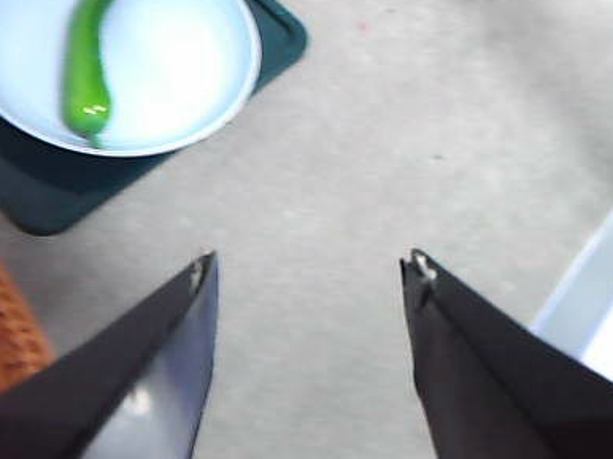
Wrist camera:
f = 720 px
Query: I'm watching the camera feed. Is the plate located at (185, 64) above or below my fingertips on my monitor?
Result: In the shot, the plate located at (185, 64) is above the fingertips.
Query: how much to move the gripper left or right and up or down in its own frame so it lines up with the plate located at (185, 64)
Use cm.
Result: The gripper should go 9.6 centimetres left and 7.1 centimetres down.
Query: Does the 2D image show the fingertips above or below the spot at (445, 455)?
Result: In the 2D image, the fingertips are above the spot at (445, 455).
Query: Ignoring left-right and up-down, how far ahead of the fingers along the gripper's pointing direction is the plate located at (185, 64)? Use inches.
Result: About 16.1 inches, forward only.
